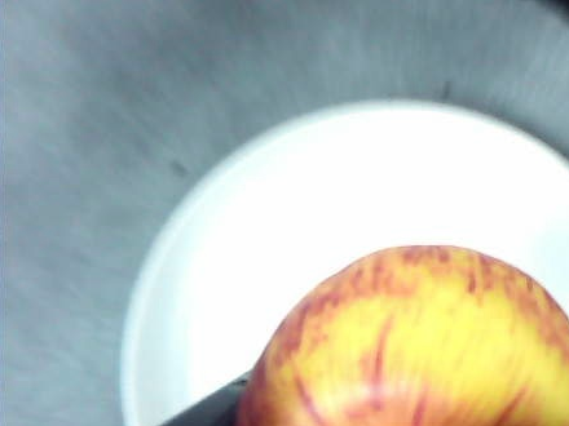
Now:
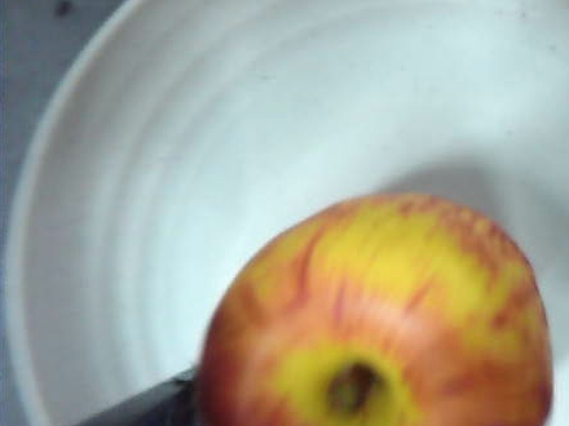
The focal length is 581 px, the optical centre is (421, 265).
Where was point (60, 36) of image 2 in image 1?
[173, 181]
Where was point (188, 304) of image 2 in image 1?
[239, 346]
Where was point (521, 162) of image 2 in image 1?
hidden
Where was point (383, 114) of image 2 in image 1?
[368, 225]
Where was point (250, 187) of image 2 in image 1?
[284, 270]
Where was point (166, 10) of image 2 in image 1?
[244, 168]
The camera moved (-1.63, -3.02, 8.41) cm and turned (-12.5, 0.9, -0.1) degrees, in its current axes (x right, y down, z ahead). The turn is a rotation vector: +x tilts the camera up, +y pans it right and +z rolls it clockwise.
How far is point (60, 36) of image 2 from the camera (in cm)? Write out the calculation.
Same point in image 1: (173, 181)
Lens distortion: small
Without the rotation = (173, 181) rotated by (12.5, -0.9, 0.1) degrees = (147, 44)
Parallax in x = 147 − 60 = 87 px
Pixels from centre = 147 − 421 = -274 px
Depth = (focal length × move right − pixels from centre × move ahead) / parallax = (581 × (-1.63) − (-274) × 8.41) / 87 = (-947.03 − (-2304.34)) / 87 = 1357.31 / 87 = 15.6 cm
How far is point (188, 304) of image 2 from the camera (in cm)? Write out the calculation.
Same point in image 1: (239, 346)
Lens distortion: small
Without the rotation = (239, 346) rotated by (12.5, -0.9, 0.1) degrees = (230, 218)
Parallax in y = 218 − 304 = -86 px
Pixels from centre = 218 − 265 = -47 px
Depth = (focal length × move down − pixels from centre × move ahead) / parallax = (581 × (-3.02) − (-47) × 8.41) / (-86) = (-1754.62 − (-395.27)) / (-86) = -1359.35 / (-86) = 15.8 cm
